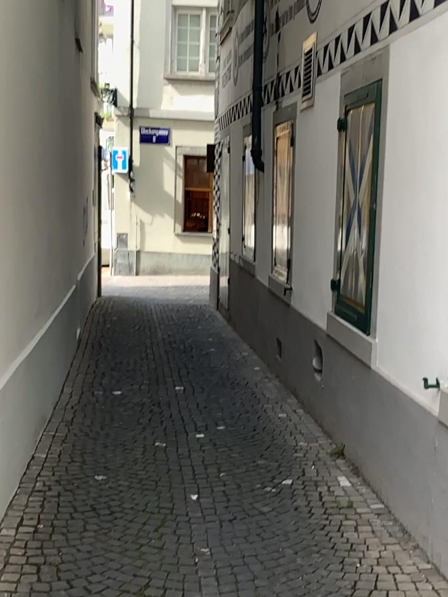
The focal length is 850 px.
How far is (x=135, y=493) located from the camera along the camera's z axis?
496 centimetres

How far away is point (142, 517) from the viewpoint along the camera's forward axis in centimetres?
461

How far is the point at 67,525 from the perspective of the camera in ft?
14.5

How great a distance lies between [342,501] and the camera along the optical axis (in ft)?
15.9

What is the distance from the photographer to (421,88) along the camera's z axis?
13.7 ft

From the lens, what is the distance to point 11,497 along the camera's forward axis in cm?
464

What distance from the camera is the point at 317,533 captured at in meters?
4.39

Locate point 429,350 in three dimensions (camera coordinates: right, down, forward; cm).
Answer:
(100, 25, 405)

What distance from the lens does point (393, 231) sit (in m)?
4.65

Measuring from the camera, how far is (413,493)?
168 inches
